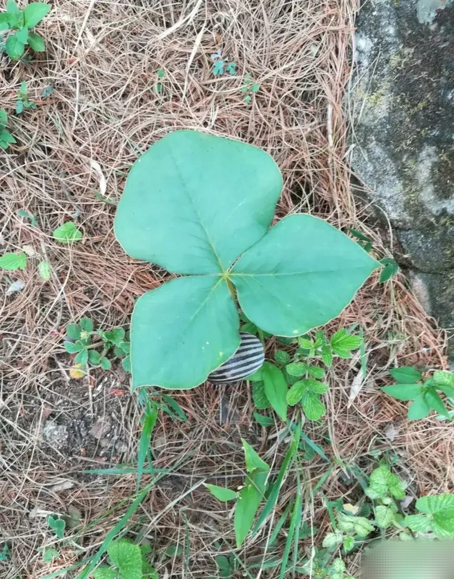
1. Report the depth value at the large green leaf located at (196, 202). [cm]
About 58.3 cm
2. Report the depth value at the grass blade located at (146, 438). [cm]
About 63.4 cm
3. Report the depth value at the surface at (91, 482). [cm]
About 68.6 cm
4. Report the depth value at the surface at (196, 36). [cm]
About 69.3 cm
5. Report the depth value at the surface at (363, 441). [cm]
About 69.9 cm
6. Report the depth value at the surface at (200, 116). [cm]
About 69.0 cm
